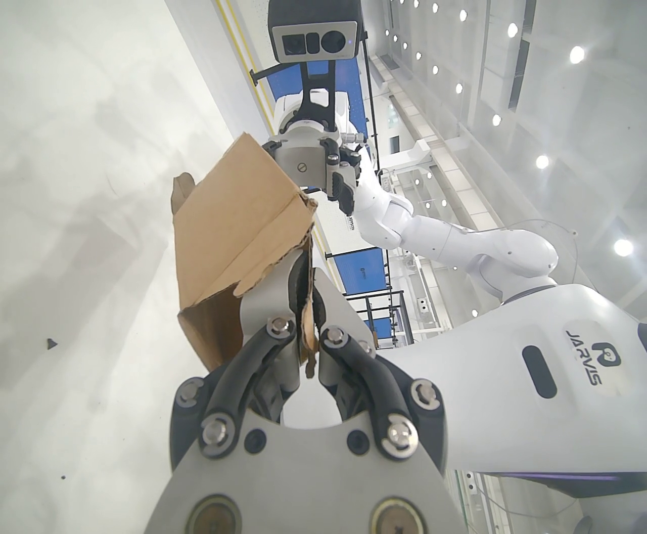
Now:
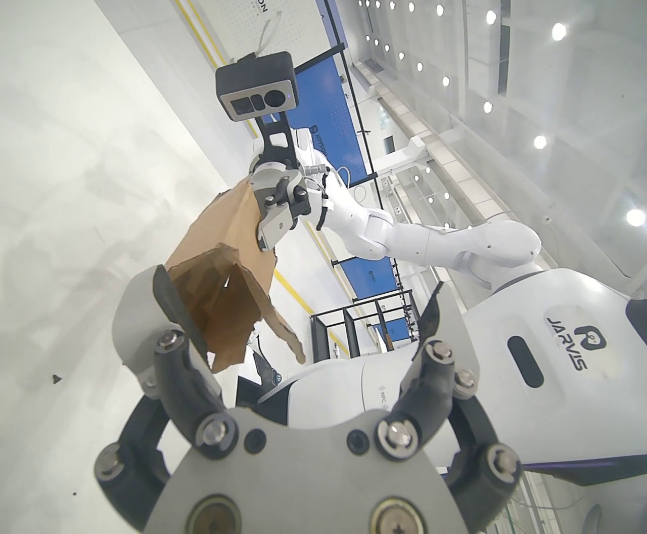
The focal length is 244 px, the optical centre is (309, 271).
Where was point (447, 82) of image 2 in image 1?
[460, 89]
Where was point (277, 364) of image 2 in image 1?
hidden
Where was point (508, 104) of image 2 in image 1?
[517, 120]
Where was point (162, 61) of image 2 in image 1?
[177, 20]
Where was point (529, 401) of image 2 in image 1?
[540, 411]
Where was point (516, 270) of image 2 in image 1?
[531, 281]
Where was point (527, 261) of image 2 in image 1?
[543, 274]
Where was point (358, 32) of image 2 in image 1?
[378, 25]
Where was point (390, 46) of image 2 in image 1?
[409, 45]
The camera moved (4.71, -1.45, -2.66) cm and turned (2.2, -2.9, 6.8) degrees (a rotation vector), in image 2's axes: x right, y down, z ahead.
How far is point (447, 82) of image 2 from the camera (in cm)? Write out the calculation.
In image 1: (460, 89)
Lens distortion: too large to triangulate
Estimated depth ≈ 461.2 cm
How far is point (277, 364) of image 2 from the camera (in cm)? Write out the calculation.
In image 1: hidden, so can't triangulate
Estimated depth ≈ 174.5 cm
